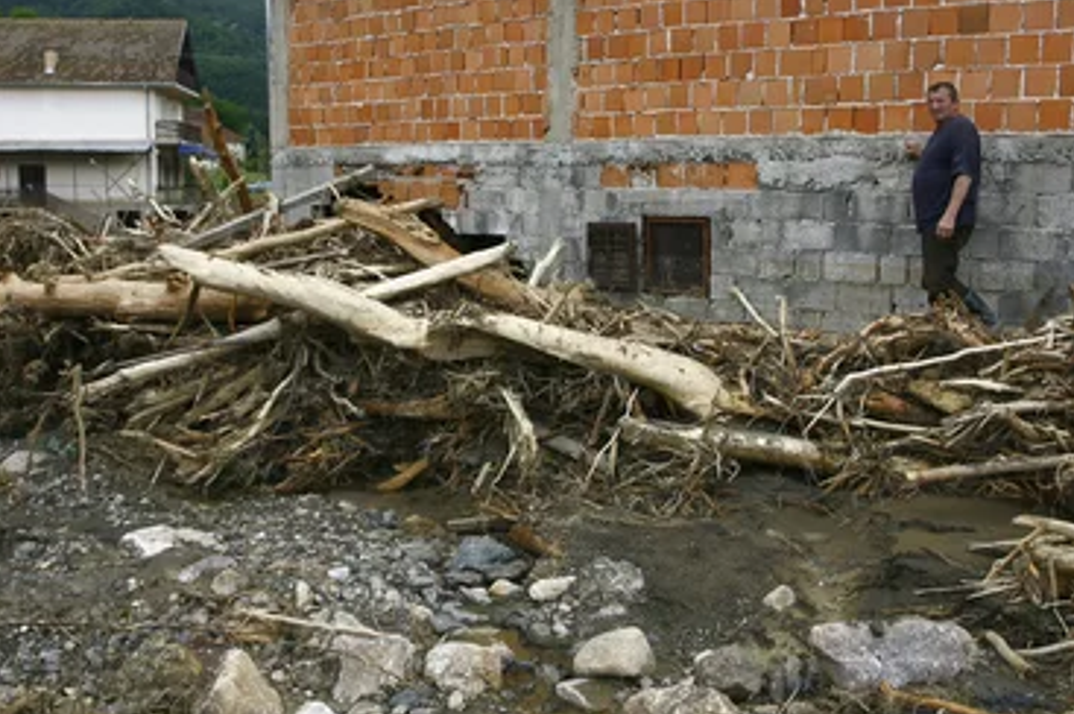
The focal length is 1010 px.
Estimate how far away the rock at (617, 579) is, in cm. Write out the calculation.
Edges: (580, 572), (645, 584)
Actual size ~ 27.1 cm
Apparent size = sqrt((645 - 580)**2 + (584 - 572)**2) = 66 px
Depth = focal length * actual size / apparent size = 1010 * 27.1 / 66 = 414.7 cm
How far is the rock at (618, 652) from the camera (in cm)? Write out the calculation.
Edges: (572, 657), (655, 657)
Actual size ~ 29.6 cm
Apparent size = 655 - 572 = 83 px
Depth = focal length * actual size / apparent size = 1010 * 29.6 / 83 = 360.2 cm
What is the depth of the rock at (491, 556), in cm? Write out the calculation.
Edges: (443, 566), (525, 562)
Actual size ~ 36.0 cm
Apparent size = sqrt((525 - 443)**2 + (566 - 562)**2) = 82 px
Depth = focal length * actual size / apparent size = 1010 * 36.0 / 82 = 443.4 cm
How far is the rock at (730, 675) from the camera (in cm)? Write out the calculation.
Edges: (691, 670), (767, 670)
Actual size ~ 26.0 cm
Apparent size = 767 - 691 = 76 px
Depth = focal length * actual size / apparent size = 1010 * 26.0 / 76 = 345.5 cm
